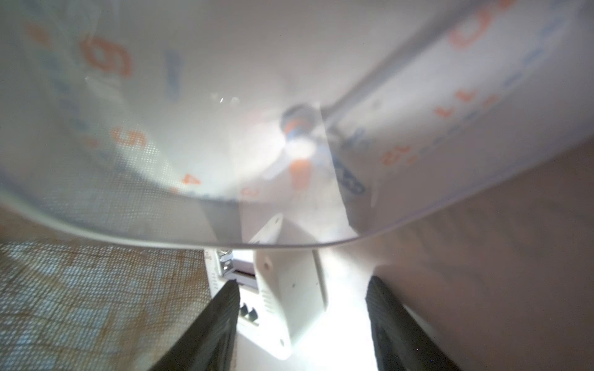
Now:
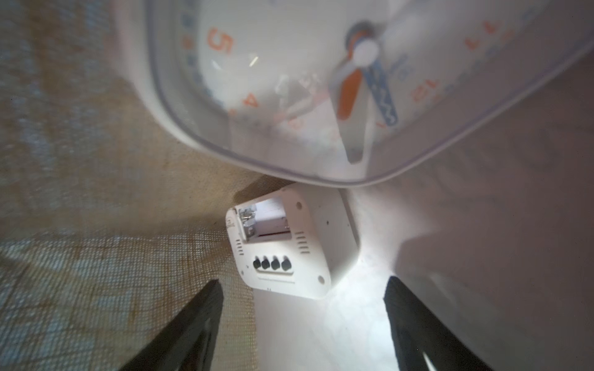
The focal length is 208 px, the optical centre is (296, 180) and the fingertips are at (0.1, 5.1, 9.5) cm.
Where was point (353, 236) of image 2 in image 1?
[321, 295]
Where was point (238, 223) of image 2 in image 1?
[214, 258]
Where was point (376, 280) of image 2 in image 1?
[344, 334]
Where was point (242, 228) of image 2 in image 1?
[218, 262]
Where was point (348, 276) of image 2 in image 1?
[313, 334]
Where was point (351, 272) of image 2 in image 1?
[316, 330]
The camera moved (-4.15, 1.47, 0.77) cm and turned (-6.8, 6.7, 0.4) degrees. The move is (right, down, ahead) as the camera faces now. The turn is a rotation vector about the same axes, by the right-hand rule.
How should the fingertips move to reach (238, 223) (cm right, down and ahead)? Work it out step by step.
In image 1: (214, 258)
Lens distortion: small
Corrected for the turn = (214, 258) rotated by (6.8, -6.7, -0.4) degrees = (189, 235)
Disparity in x = 189 - 238 = -49 px
Pixels from centre = 189 - 296 = -107 px
Depth = (focal length · move right - pixels from centre · move ahead) / disparity = (208 · (-4.15) - (-107) · 0.77) / (-49) = (-863.2 - (-82.39)) / (-49) = -780.81 / (-49) = 15.9 cm
Right of the camera ≈ -4.4 cm
Down from the camera ≈ 3.1 cm
From the fingertips = (right, down, depth) - fingertips = (-4.4, 3.1, 15.9) - (0.1, 5.1, 9.5) = (-4.5, -2.0, 6.4) cm
Between the fingers? no
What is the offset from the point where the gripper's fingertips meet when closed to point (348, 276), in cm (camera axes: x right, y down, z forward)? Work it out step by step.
In image 1: (313, 334)
Lens distortion: small
Corrected for the turn = (313, 334) rotated by (6.8, -6.7, -0.4) degrees = (289, 298)
Disparity in x = 289 - 348 = -59 px
Pixels from centre = 289 - 296 = -7 px
Depth = (focal length · move right - pixels from centre · move ahead) / disparity = (208 · (-4.15) - (-7) · 0.77) / (-59) = (-863.2 - (-5.39)) / (-59) = -857.81 / (-59) = 14.5 cm
Right of the camera ≈ 3.6 cm
Down from the camera ≈ 6.2 cm
From the fingertips = (right, down, depth) - fingertips = (3.6, 6.2, 14.5) - (0.1, 5.1, 9.5) = (3.5, 1.1, 5.0) cm
Between the fingers? no
